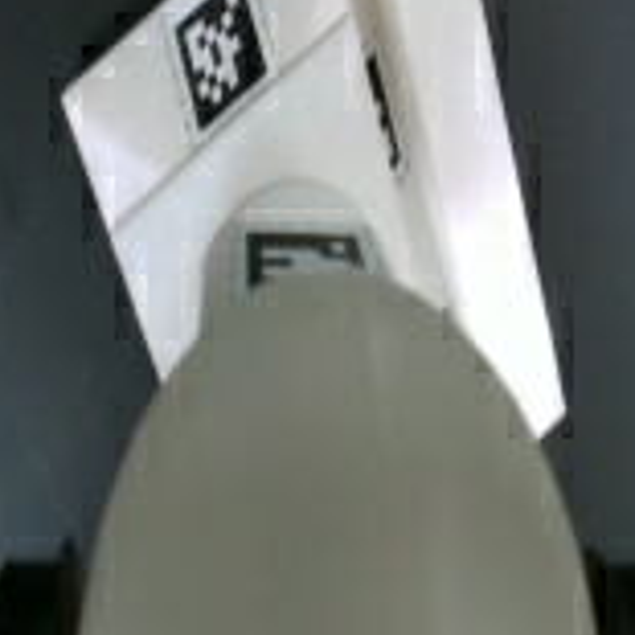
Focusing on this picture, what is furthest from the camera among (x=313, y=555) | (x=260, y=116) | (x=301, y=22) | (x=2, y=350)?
(x=2, y=350)

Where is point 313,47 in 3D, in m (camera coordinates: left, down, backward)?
(0.001, -0.031, -0.130)

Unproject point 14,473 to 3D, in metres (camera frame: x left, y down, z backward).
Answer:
(0.095, 0.028, -0.201)

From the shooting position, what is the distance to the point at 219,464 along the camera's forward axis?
69mm

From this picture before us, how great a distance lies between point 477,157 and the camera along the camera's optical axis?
0.561ft

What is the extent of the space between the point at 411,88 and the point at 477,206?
0.084 feet

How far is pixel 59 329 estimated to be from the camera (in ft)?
0.638

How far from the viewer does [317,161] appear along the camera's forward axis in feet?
0.440

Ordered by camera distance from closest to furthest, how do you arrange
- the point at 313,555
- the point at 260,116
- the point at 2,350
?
the point at 313,555
the point at 260,116
the point at 2,350

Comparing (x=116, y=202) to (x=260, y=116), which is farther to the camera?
(x=116, y=202)

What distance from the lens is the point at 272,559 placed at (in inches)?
2.62

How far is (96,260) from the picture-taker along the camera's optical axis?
0.192 meters

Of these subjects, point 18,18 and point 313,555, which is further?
point 18,18

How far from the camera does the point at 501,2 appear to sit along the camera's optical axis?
197 mm

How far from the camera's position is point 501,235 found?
0.580 feet

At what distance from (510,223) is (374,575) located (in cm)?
12.2

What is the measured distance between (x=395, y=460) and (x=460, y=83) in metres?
0.108

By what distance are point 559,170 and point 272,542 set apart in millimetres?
169

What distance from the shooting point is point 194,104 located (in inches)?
6.65

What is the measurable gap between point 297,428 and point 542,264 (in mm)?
164

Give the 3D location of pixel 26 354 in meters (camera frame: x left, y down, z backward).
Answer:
(0.089, 0.006, -0.194)

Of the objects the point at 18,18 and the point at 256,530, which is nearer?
the point at 256,530
